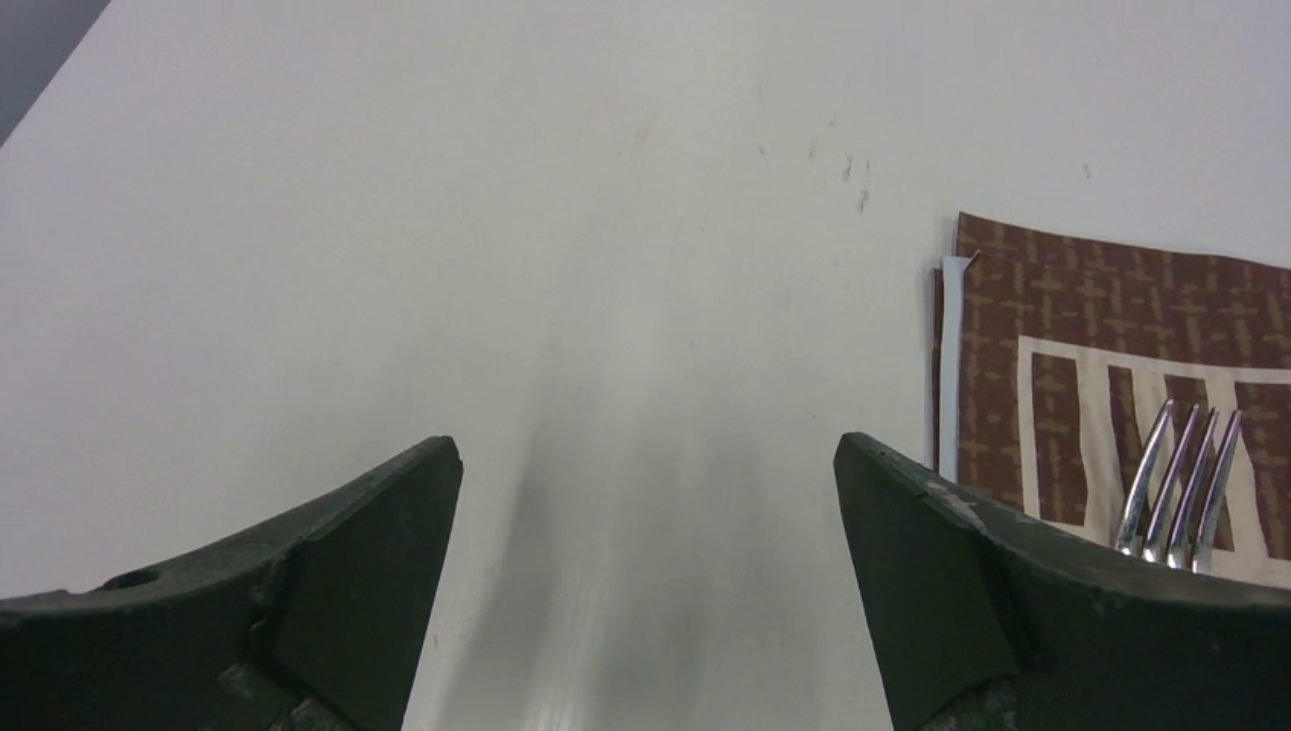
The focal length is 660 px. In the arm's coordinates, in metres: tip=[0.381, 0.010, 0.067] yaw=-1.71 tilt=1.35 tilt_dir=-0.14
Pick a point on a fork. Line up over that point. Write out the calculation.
Fork: at (1176, 549)
Spot straight below the gripper: (653, 512)
Gap right in the image ≈ 0.152 m
Gap up in the image ≈ -0.014 m
Image right, in the arm's axes = (cos(yaw), sin(yaw)) = (cos(-1.71), sin(-1.71)) = (-0.139, -0.990)
Image up, in the arm's axes = (-sin(yaw), cos(yaw)) = (0.990, -0.139)
Move = gap right × image right + gap up × image up = 0.152 × (-0.139, -0.990) + (-0.014) × (0.990, -0.139) = (-0.035, -0.149) m
New position = tip + move = (0.381, 0.010) + (-0.035, -0.149) = (0.346, -0.139) m
Length of the move = √((-0.035)² + (-0.149)²) = 0.153 m
Lined up to begin with (within 0.02 m)? 0.153 ≥ 0.02, so no
